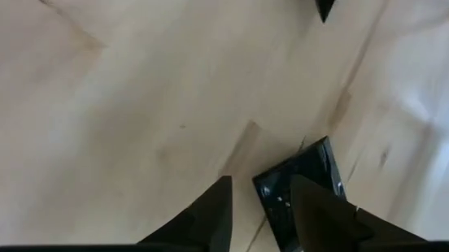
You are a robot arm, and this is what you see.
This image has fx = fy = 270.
- How far ahead of the fingertips, along the approach axis, is the small square black plate at (311,163)? (in centimetres) A rough figure will do. Write numbers in words.
- six centimetres
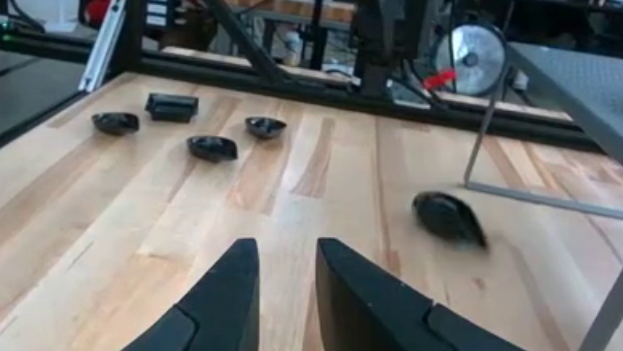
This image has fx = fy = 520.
- How far ahead of the fingertips, along the approach axis, is the black plate at (210,148)? (in centimetres) A rough figure will do. Write numbers in words.
- forty-two centimetres
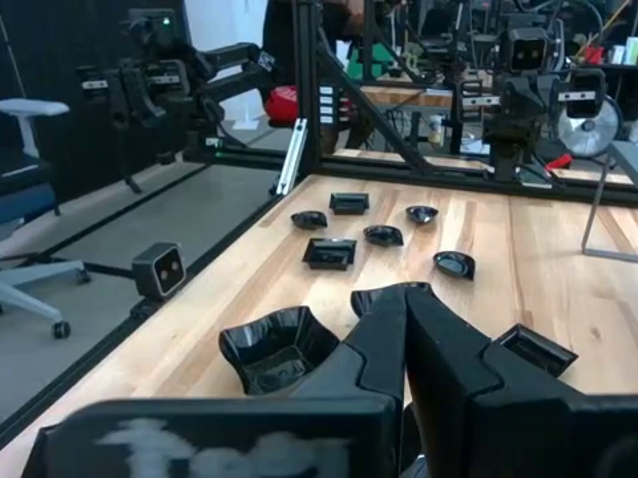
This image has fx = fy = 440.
- How far ahead of the fingertips, along the approach axis, is the black dish at (455,263)? (in centimetres) A rough figure will do. Write numbers in words.
- thirty-nine centimetres
